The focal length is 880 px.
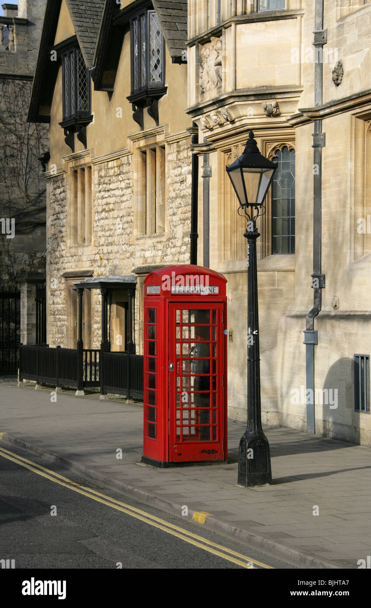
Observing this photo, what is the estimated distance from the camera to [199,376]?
10734 mm

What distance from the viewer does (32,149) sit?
32.2 meters

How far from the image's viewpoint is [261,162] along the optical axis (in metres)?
9.83

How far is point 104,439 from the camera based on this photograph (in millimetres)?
13188

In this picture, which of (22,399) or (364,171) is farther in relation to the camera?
(22,399)

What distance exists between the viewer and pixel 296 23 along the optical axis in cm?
1418

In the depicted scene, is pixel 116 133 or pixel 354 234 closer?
pixel 354 234

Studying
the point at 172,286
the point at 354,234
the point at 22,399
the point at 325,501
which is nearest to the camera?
the point at 325,501

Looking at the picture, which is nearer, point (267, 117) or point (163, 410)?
point (163, 410)

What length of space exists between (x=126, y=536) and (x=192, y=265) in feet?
12.8

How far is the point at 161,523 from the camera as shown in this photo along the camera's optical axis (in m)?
8.20

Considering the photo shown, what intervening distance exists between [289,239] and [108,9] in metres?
10.4

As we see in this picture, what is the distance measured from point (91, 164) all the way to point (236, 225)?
961 cm

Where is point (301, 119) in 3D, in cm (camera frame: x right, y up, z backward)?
(185, 294, -1406)

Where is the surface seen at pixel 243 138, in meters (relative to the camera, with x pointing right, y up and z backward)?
(1.02, 2.92, -15.59)

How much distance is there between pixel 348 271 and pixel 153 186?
969 cm

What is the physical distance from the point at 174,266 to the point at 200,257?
676 centimetres

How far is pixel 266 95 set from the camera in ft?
47.8

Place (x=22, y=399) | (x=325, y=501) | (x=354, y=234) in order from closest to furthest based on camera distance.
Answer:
(x=325, y=501), (x=354, y=234), (x=22, y=399)

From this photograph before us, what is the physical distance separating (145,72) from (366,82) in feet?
31.4

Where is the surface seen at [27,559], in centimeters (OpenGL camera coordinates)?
(-122, -198, -683)

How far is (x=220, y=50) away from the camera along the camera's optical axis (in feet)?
49.6

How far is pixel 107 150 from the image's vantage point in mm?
23766
